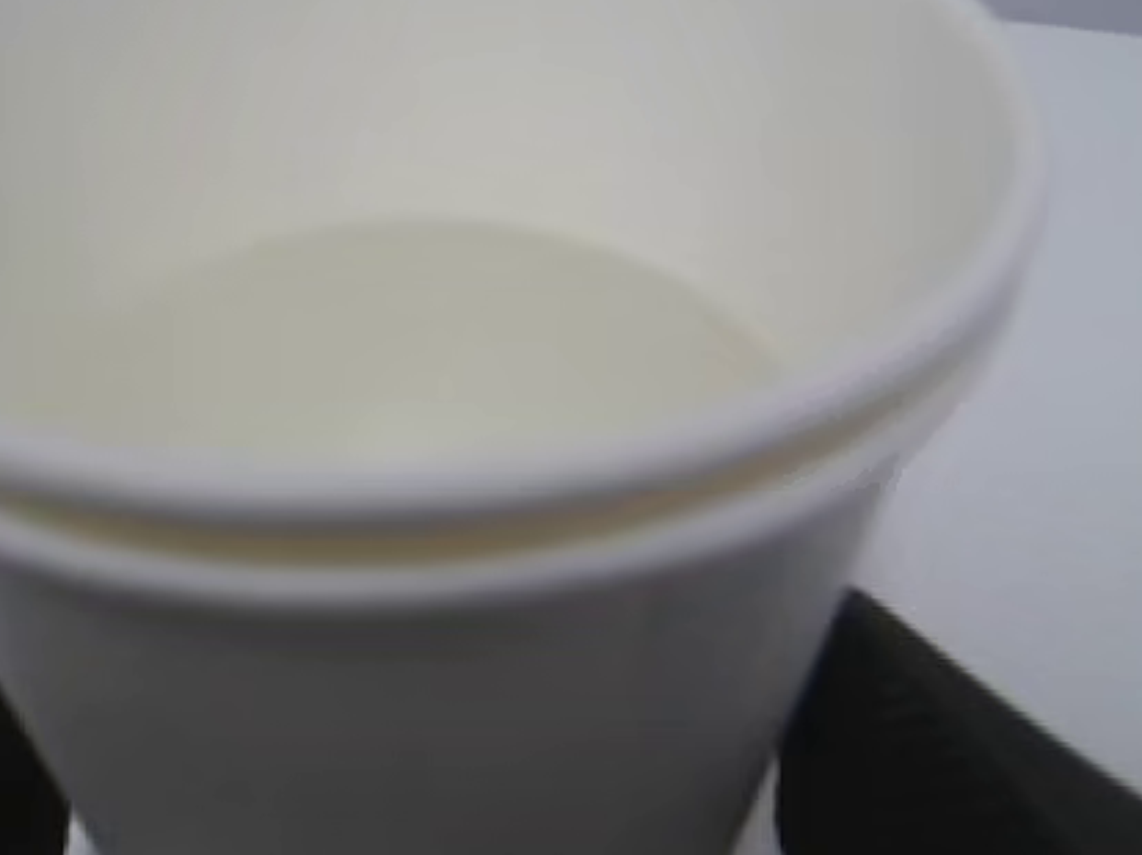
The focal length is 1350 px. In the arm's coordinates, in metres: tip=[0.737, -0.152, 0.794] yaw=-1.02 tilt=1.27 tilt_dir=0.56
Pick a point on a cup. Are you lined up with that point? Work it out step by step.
Cup: at (390, 302)
Where the gripper would land if lowered vertically: (425, 843)
Offset right in the image ≈ -0.002 m
Offset up in the image ≈ 0.024 m
Image right, in the arm's axes = (cos(yaw), sin(yaw)) = (cos(-1.02), sin(-1.02)) = (0.523, -0.852)
Image up, in the arm's axes = (-sin(yaw), cos(yaw)) = (0.852, 0.523)
Move = offset right · image right + offset up · image up = -0.002 · (0.523, -0.852) + 0.024 · (0.852, 0.523) = (0.019, 0.014) m
Target = tip + move = (0.737, -0.152) + (0.019, 0.014) = (0.756, -0.138) m
Length of the move = √(0.019² + 0.014²) = 0.024 m
Lined up (within 0.02 m)? 0.024 ≥ 0.02, so no
